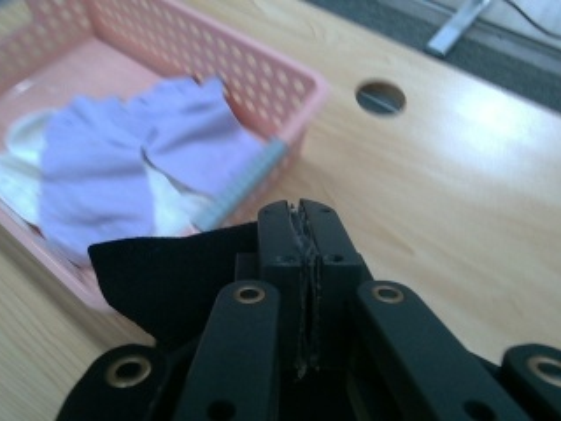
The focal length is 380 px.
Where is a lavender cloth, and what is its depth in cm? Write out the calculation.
Pixel: (174, 127)
Edge pixels: (38, 209), (223, 101)
Size in pixels = sqrt((223 - 38)**2 + (209 - 101)**2) = 214 px
Actual size ~ 16.8 cm
Distance = focal length * actual size / size in pixels = 380 * 16.8 / 214 = 29.8 cm
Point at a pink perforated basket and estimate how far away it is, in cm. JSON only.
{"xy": [97, 48], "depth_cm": 40.2}
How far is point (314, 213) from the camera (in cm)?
10.5
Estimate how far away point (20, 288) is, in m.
0.280
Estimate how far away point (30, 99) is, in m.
0.368
